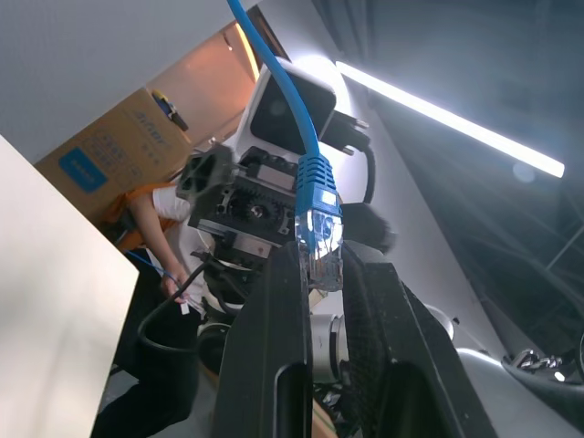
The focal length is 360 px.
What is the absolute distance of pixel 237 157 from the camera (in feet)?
0.65

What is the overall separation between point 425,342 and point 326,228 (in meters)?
0.05

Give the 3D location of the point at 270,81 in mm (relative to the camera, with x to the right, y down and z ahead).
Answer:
(-11, -70, 182)

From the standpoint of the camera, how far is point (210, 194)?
169mm

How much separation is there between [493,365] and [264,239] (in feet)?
0.64

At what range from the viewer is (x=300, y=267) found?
8.2cm

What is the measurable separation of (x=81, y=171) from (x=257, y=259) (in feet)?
3.67

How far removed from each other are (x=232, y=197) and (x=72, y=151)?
1121 mm

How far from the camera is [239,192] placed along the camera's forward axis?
0.18m

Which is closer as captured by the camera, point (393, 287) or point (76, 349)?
point (393, 287)

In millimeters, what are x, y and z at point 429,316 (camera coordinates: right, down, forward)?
(26, 18, 67)

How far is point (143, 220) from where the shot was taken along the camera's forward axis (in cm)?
102.8

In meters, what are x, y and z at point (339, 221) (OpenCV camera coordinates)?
(0.014, 0.000, 0.108)

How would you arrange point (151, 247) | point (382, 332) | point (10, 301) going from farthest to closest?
point (151, 247) > point (10, 301) > point (382, 332)

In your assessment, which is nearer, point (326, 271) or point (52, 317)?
point (326, 271)

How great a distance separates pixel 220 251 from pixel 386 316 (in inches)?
5.11

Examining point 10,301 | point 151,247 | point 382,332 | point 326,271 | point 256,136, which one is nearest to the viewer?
point 382,332

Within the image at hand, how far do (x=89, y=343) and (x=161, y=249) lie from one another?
65.6cm

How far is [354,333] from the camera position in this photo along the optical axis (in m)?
0.08

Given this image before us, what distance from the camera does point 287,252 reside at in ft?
0.28

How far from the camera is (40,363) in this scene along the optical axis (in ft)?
1.05

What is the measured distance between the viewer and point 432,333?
0.06 m

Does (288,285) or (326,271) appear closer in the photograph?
(288,285)
